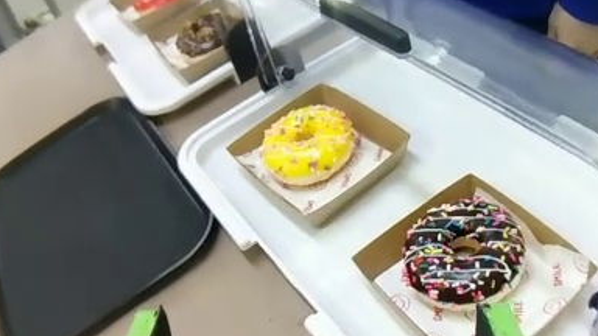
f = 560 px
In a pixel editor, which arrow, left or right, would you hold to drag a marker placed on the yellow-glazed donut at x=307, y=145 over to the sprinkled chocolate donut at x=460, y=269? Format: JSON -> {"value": "right"}
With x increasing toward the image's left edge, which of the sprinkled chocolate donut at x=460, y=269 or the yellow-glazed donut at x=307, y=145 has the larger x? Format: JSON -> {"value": "the yellow-glazed donut"}
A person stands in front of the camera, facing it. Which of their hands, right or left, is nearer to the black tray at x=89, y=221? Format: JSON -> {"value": "right"}
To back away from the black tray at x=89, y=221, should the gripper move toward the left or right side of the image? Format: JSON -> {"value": "right"}
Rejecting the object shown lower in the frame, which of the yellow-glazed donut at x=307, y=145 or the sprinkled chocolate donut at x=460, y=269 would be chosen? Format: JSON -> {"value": "the yellow-glazed donut"}
